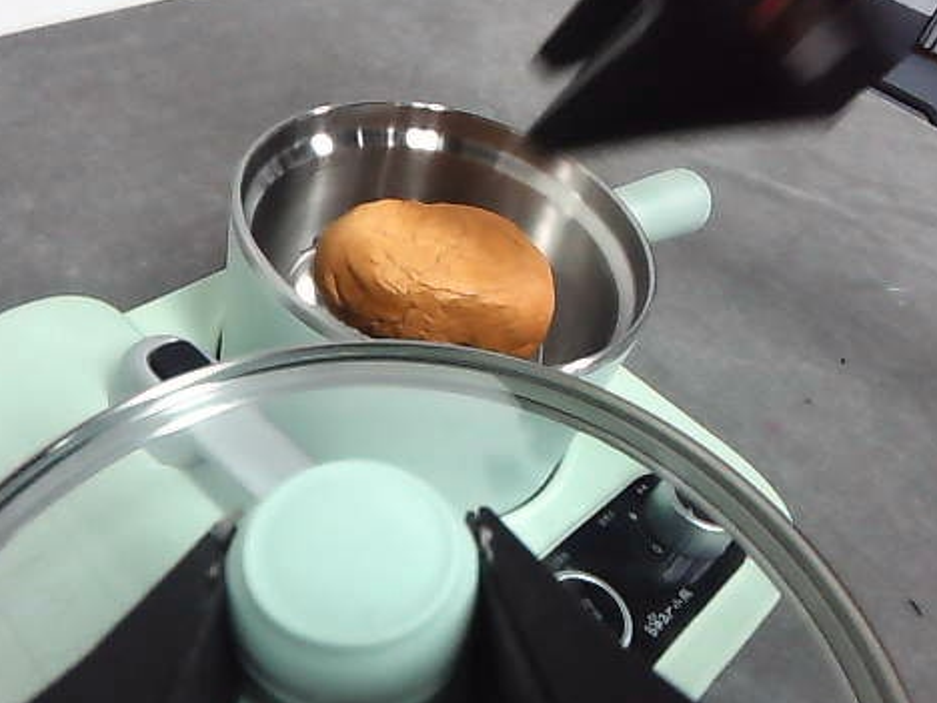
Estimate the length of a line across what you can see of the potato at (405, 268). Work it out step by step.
Physical span ≈ 9.1 cm
Edges: (313, 256), (555, 289)
Apparent span = √((555 − 313)² + (289 − 256)²) = 244 px
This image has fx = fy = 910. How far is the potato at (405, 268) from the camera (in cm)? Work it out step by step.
Depth = focal length × physical span ÷ apparent span = 910 × 9.1 ÷ 244 = 33.9 cm
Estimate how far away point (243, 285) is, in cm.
31.6
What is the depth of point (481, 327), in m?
0.322
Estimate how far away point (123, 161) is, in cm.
55.4
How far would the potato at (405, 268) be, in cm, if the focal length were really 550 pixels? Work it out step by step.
Depth = focal length × physical span ÷ apparent span = 550 × 9.1 ÷ 244 = 20.5 cm
